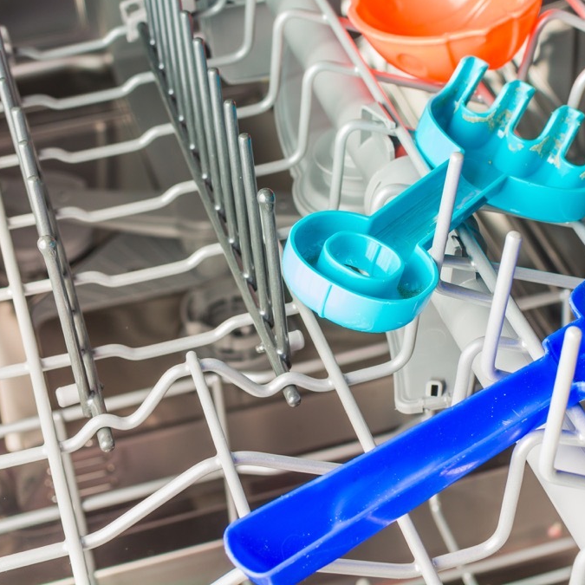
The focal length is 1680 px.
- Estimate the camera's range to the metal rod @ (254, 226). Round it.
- around 0.64 m
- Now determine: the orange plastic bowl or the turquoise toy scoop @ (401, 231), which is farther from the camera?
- the orange plastic bowl
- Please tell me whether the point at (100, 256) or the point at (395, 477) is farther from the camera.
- the point at (100, 256)
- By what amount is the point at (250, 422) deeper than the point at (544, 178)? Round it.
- around 0.28 m
